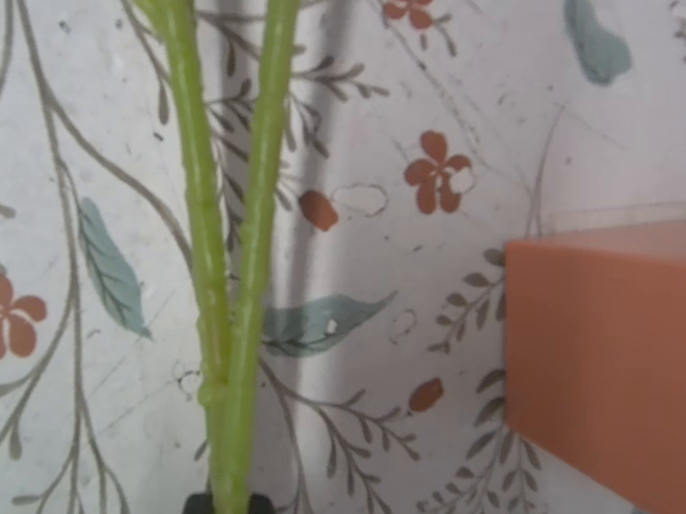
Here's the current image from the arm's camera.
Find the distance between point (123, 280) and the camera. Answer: 0.090 m.
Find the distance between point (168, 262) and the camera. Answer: 0.094 m.
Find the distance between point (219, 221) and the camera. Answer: 0.095 m.
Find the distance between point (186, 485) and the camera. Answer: 0.100 m.
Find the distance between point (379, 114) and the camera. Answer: 0.110 m.
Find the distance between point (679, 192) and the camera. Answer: 0.147 m.
